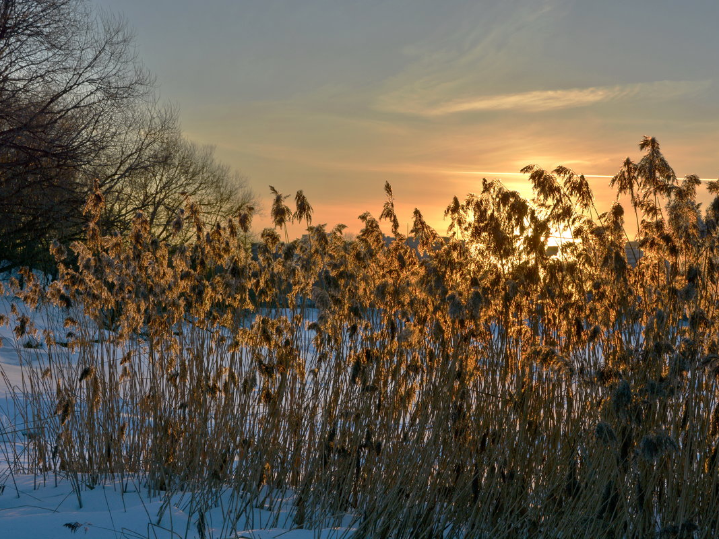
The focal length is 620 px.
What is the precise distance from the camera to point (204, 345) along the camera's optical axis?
13.8 ft

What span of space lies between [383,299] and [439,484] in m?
1.22

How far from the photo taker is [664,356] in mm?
3723

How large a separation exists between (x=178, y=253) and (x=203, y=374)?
82cm

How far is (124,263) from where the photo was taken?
4.49m

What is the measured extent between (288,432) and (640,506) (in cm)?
209

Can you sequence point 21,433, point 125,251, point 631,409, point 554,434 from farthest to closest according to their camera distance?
1. point 21,433
2. point 125,251
3. point 554,434
4. point 631,409

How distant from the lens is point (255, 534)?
3129 millimetres

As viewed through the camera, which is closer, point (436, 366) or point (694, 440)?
point (694, 440)

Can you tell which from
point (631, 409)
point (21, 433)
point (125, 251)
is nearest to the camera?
point (631, 409)

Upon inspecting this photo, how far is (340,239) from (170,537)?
223cm

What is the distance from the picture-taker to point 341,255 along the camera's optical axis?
4380mm

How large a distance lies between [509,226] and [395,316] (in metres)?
1.20

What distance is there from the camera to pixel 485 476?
3643mm

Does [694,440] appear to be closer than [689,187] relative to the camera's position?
Yes

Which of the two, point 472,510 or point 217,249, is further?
point 217,249

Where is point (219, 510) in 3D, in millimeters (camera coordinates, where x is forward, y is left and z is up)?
(3600, 809, -1392)

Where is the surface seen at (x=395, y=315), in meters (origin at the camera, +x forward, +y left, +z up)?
(4.69, -0.28, -0.35)

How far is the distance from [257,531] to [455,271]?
205 cm

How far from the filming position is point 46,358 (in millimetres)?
9606

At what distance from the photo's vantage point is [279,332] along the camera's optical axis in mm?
4087

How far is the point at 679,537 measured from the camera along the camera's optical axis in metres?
2.81

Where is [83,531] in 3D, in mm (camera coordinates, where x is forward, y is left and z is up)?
(3058, 1346, -1277)
